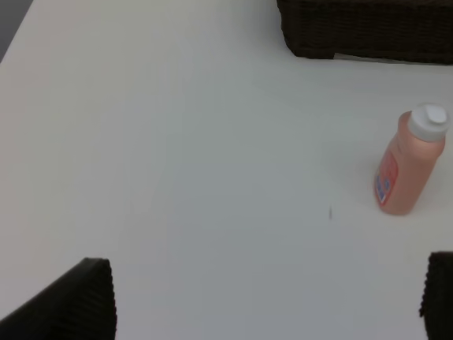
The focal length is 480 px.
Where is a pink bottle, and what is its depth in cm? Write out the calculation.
Location: (410, 168)
Opposite edges: (387, 148), (434, 168)
Size in pixels = sqrt((434 - 387)^2 + (168 - 148)^2) = 51 px
Real size: about 3.9 cm
Depth = focal length * real size / size in pixels = 480 * 3.9 / 51 = 36.7 cm
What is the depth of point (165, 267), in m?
0.38
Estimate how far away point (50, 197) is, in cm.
41.5
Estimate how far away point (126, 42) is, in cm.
54.3
